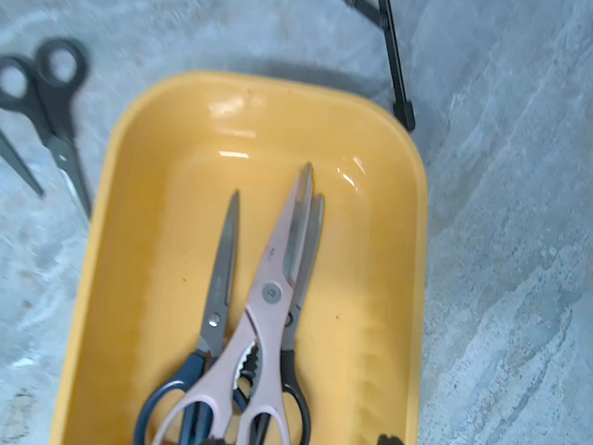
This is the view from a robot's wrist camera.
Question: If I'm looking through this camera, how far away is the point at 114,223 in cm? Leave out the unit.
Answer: 17.7

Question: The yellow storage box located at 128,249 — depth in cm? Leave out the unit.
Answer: 19.2

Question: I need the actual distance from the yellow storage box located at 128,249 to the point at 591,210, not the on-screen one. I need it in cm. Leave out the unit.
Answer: 33.1

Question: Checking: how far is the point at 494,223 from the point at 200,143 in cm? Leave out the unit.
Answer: 21.5

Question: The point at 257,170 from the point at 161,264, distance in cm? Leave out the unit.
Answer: 8.5

